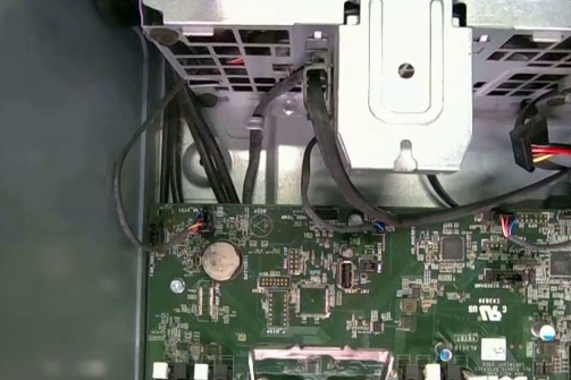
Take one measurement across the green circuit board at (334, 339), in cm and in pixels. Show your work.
True size: about 22.5 cm
Opposite edges: (147, 333), (569, 347)
Size in the image = sqrt((569 - 147)^2 + (347 - 333)^2) = 422 px
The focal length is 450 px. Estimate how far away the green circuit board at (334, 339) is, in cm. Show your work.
Distance = focal length * true size / size in the image = 450 * 22.5 / 422 = 24.0 cm
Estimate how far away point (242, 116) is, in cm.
25.9
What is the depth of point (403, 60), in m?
0.160
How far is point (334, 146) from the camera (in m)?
0.168
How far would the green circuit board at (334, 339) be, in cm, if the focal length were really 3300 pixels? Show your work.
Distance = focal length * true size / size in the image = 3300 * 22.5 / 422 = 175.9 cm
